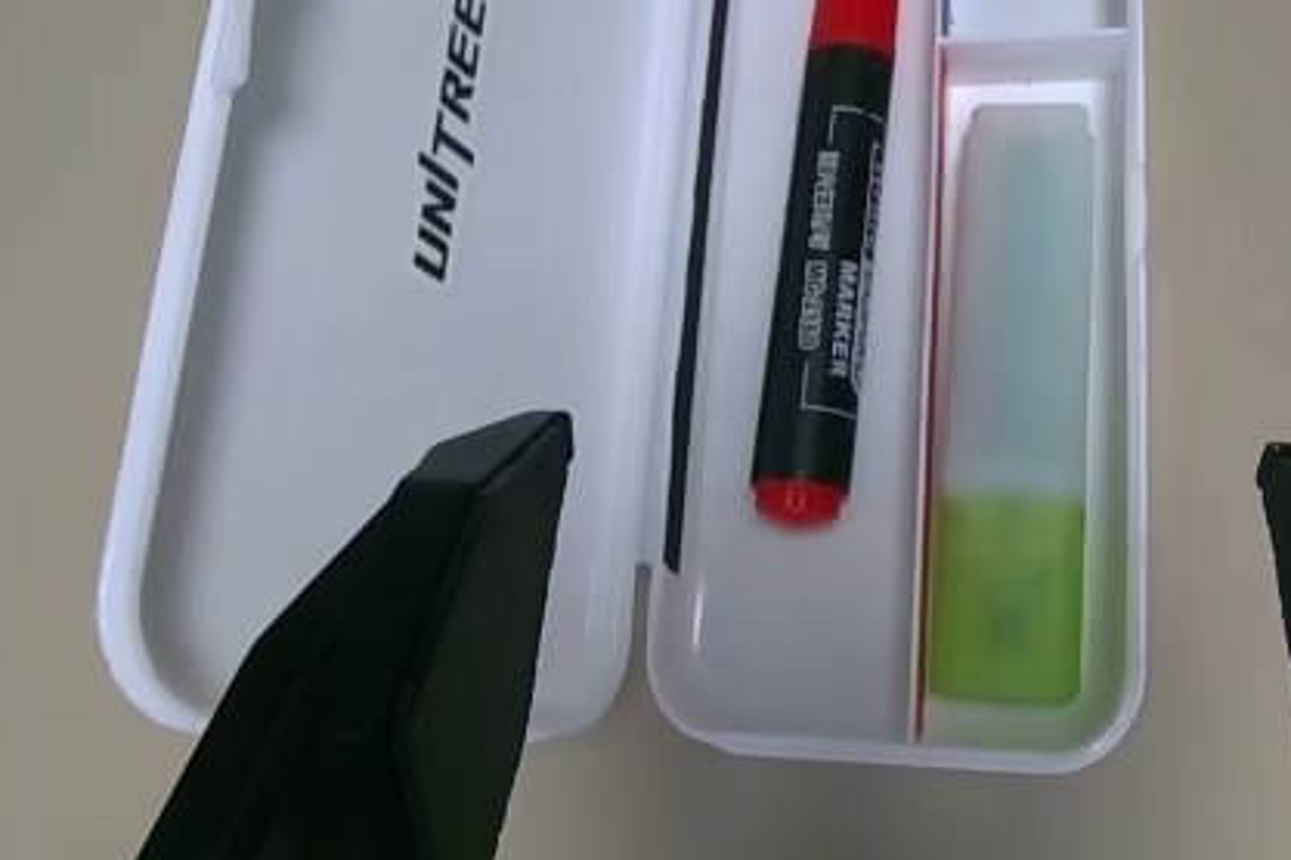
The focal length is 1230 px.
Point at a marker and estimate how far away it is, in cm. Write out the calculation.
Position in the image: (809, 419)
Edge pixels: (788, 216), (874, 226)
Apparent size = √((874 − 788)² + (226 − 216)²) = 87 px
True size ≈ 1.7 cm
Depth = focal length × true size / apparent size = 1230 × 1.7 / 87 = 24.0 cm
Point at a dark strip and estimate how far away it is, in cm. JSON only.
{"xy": [719, 17], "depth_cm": 25.8}
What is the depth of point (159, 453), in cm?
16.2
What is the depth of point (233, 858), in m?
0.070
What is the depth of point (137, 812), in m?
0.242
